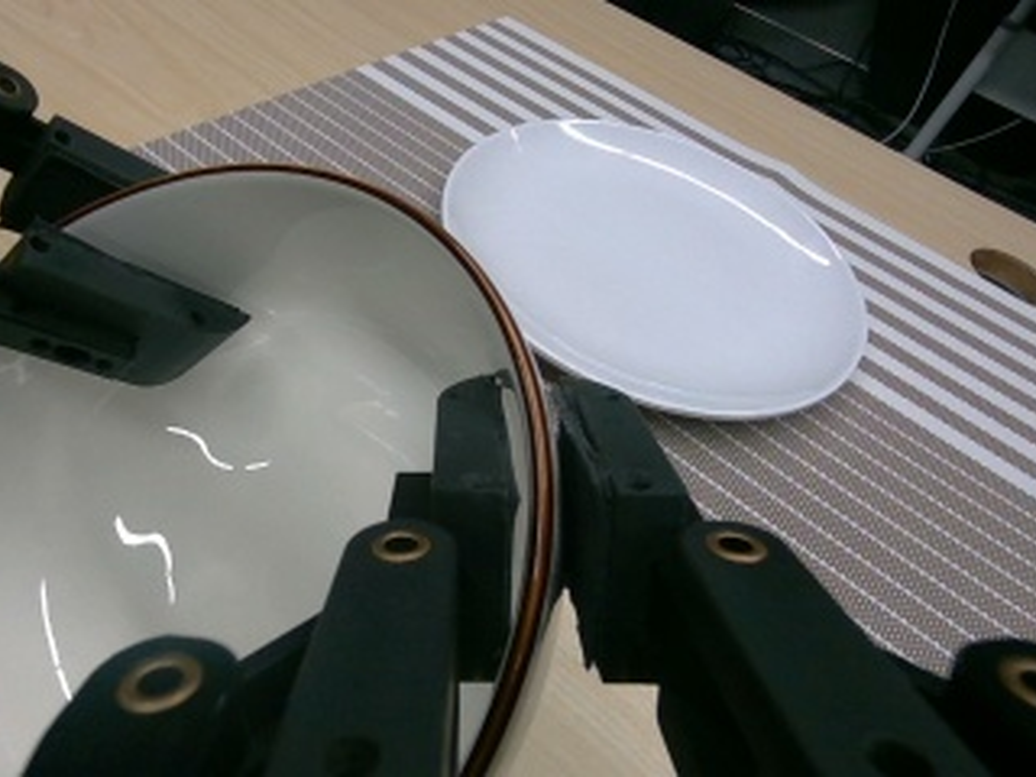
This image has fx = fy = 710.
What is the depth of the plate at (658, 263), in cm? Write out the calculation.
Physical size ≈ 20.0 cm
Opposite edges: (453, 166), (855, 367)
Apparent size = √((855 − 453)² + (367 − 166)²) = 449 px
Depth = focal length × physical size ÷ apparent size = 710 × 20.0 ÷ 449 = 31.6 cm
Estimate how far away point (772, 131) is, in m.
0.46
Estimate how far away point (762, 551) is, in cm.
6.6
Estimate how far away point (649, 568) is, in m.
0.07
